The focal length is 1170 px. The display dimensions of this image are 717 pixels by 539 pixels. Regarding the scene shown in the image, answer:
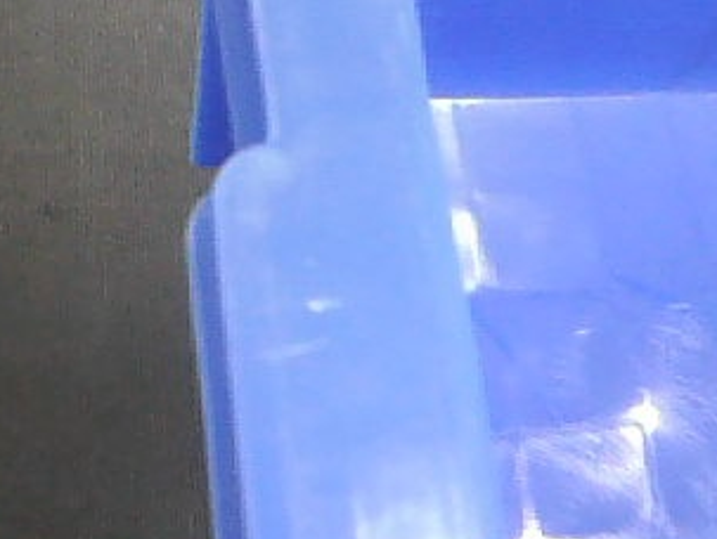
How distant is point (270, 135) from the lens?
0.10m

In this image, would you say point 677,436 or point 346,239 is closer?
point 346,239

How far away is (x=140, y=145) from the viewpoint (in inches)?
22.71

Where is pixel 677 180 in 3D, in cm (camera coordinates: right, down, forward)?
(8.7, -2.4, 31.9)

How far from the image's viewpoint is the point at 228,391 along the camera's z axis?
0.09 metres

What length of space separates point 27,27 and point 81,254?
0.15 m

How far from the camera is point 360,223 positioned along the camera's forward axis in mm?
94

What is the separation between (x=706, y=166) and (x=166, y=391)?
0.863 feet

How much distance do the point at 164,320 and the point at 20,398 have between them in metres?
0.07

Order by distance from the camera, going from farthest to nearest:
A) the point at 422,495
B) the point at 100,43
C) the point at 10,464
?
the point at 100,43 → the point at 10,464 → the point at 422,495

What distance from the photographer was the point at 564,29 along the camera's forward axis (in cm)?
28.5

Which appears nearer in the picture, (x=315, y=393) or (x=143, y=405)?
(x=315, y=393)

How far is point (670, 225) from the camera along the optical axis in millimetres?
314

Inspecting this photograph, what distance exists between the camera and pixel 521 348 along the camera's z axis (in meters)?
0.30

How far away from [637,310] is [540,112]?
61 millimetres

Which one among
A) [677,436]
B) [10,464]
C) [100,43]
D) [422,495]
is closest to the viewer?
[422,495]

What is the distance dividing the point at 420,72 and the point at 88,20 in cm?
55.1

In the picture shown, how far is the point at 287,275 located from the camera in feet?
0.30

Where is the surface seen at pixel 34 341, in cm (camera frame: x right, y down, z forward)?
(-14.1, 3.1, 50.9)

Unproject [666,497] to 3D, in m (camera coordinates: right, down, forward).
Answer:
(0.072, 0.054, 0.276)

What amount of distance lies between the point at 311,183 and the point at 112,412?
41.4 centimetres

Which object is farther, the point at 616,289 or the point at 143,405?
the point at 143,405

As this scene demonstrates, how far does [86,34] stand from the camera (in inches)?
24.27
